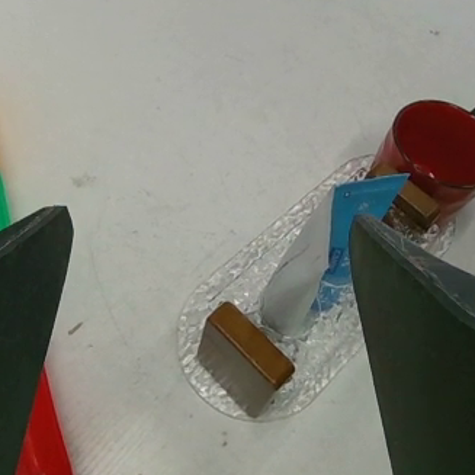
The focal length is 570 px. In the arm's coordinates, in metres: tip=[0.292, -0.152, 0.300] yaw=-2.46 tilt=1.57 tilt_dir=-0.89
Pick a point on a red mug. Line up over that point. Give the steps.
Red mug: at (437, 141)
Where the gripper would land: (163, 460)
Error right in the picture ≈ 0.218 m
Error up in the picture ≈ 0.252 m
Picture right, in the arm's axes = (cos(yaw), sin(yaw)) = (cos(-2.46), sin(-2.46)) = (-0.777, -0.630)
Picture up, in the arm's axes = (-sin(yaw), cos(yaw)) = (0.630, -0.777)
Move = error right * picture right + error up * picture up = 0.218 * (-0.777, -0.630) + 0.252 * (0.630, -0.777) = (-0.011, -0.333) m
Target = tip + move = (0.292, -0.152) + (-0.011, -0.333) = (0.281, -0.485) m
Distance to move = sqrt((-0.011)^2 + (-0.333)^2) = 0.333 m
Lined up before moving (within 0.02 m)? 0.333 >= 0.02, so no
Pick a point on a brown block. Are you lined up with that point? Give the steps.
Brown block: at (237, 355)
Where the gripper would land: (163, 460)
Error right in the picture ≈ 0.038 m
Error up in the picture ≈ 0.044 m
Picture right, in the arm's axes = (cos(yaw), sin(yaw)) = (cos(-2.46), sin(-2.46)) = (-0.777, -0.630)
Picture up, in the arm's axes = (-sin(yaw), cos(yaw)) = (0.630, -0.777)
Move = error right * picture right + error up * picture up = 0.038 * (-0.777, -0.630) + 0.044 * (0.630, -0.777) = (-0.002, -0.058) m
Target = tip + move = (0.292, -0.152) + (-0.002, -0.058) = (0.290, -0.210) m
Distance to move = sqrt((-0.002)^2 + (-0.058)^2) = 0.058 m
Lined up (within 0.02 m)? 0.058 >= 0.02, so no
